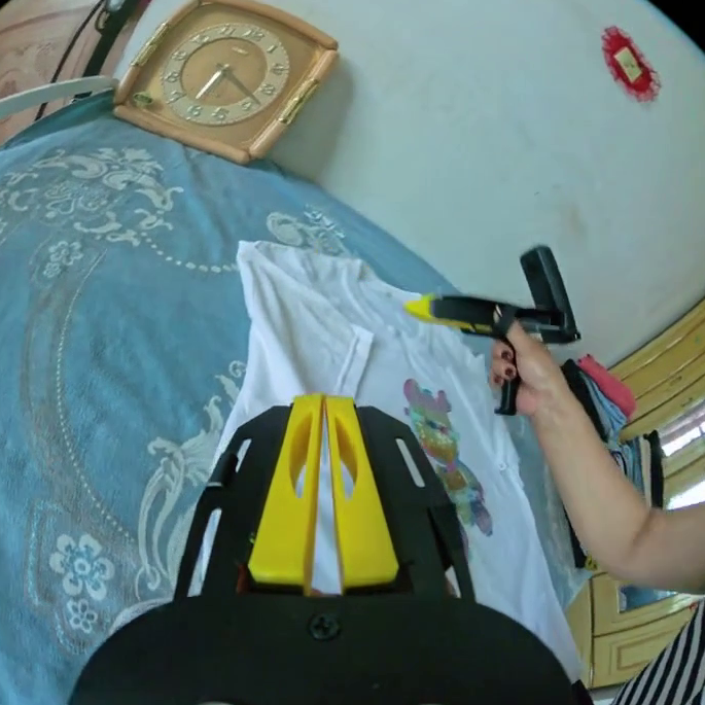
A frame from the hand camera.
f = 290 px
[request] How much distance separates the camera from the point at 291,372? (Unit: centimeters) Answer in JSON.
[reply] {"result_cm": 30.6}
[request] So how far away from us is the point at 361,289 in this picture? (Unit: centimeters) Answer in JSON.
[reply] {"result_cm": 57.8}
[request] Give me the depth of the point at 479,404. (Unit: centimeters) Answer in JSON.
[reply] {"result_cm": 63.0}
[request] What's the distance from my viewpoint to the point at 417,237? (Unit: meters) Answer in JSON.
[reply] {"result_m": 1.001}
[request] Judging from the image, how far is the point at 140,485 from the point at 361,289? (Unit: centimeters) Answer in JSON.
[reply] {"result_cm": 50.3}
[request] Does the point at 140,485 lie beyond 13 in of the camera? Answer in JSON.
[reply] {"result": false}
